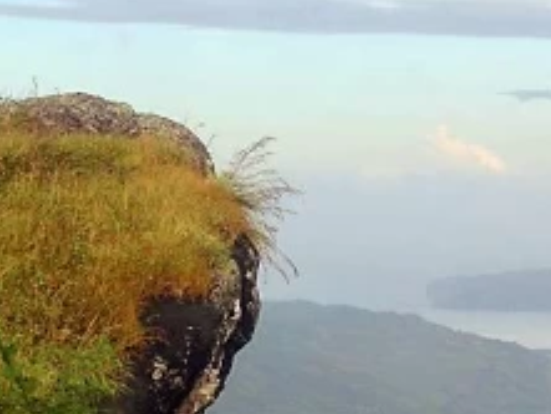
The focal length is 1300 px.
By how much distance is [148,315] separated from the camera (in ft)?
57.7

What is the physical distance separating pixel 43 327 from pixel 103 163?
6252 millimetres

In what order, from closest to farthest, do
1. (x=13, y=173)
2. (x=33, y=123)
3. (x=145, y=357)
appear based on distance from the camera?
1. (x=145, y=357)
2. (x=13, y=173)
3. (x=33, y=123)

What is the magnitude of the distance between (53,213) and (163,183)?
8.29ft

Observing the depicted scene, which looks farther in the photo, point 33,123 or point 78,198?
point 33,123

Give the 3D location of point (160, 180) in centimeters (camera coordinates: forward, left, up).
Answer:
(2121, 188, 43)

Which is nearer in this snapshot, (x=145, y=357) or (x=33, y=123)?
(x=145, y=357)

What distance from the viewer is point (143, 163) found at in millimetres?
22495

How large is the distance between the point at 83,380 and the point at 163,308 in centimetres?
357

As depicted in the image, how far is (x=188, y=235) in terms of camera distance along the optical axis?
19.0m

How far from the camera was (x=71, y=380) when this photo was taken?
14.1 m

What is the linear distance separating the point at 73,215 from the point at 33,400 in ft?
19.2

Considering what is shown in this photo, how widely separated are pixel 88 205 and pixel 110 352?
4124 mm

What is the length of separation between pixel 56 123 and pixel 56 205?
907 centimetres

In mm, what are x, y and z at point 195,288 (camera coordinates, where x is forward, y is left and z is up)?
(18318, 1129, -1140)

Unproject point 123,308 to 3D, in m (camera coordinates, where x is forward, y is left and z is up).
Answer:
(17.24, 2.02, -1.34)

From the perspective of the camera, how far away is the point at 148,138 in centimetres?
2579

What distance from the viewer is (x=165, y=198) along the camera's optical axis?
2023 cm

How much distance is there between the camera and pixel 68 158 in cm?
2214

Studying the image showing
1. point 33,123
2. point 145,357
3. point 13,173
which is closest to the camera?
point 145,357

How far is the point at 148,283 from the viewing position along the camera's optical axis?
58.5 feet

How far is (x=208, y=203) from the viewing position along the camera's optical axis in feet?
69.1

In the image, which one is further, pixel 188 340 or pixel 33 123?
pixel 33 123
